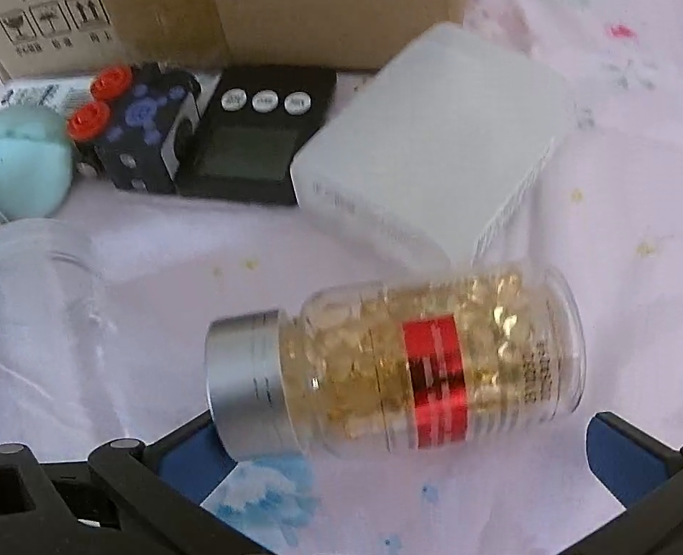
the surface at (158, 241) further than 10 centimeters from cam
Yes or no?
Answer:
Yes
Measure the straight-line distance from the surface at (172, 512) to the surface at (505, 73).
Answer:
About 16.0 centimeters
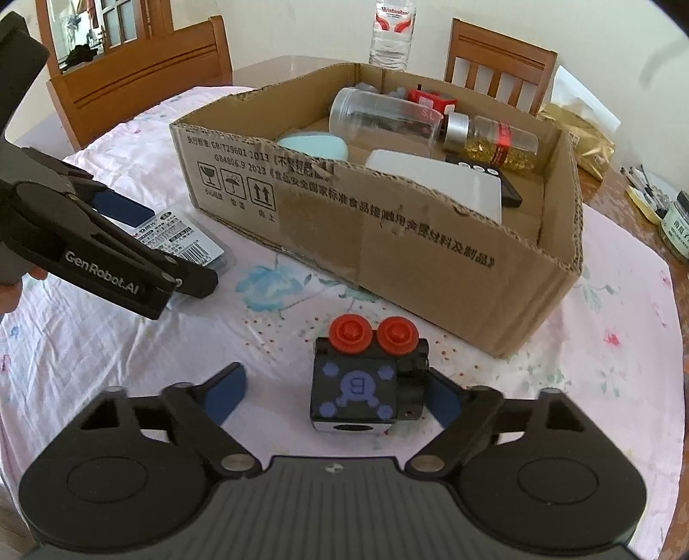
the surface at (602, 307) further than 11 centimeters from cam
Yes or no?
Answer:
Yes
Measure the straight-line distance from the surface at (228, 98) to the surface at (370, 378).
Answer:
About 21.9 centimeters
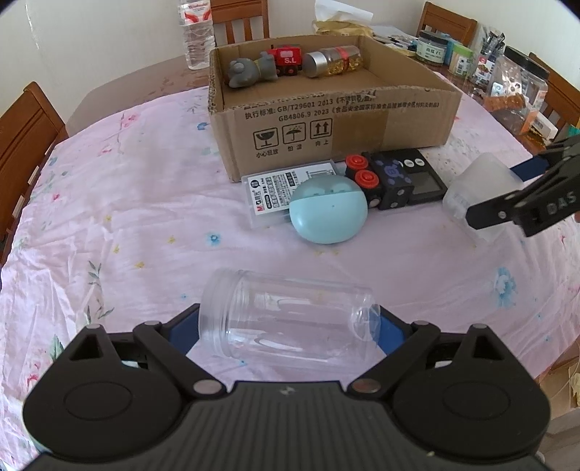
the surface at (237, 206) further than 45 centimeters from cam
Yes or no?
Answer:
No
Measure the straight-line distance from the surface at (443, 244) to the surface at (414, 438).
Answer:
About 19.1 centimeters
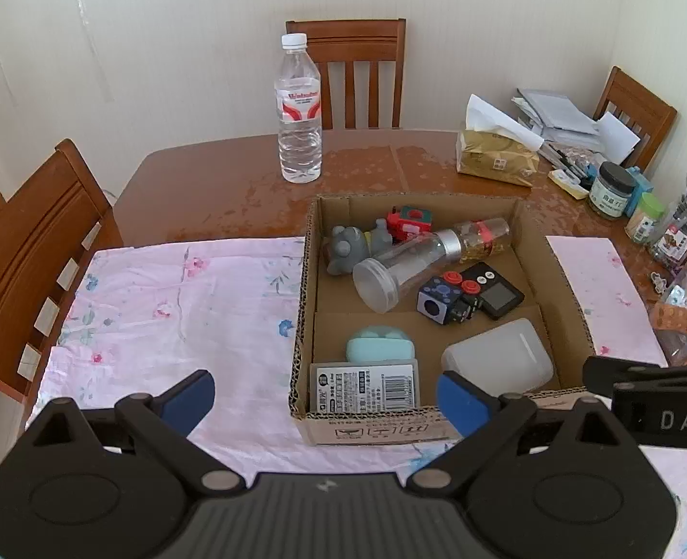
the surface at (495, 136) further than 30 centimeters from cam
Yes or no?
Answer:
Yes
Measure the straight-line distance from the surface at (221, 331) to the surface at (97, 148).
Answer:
About 137.6 centimeters
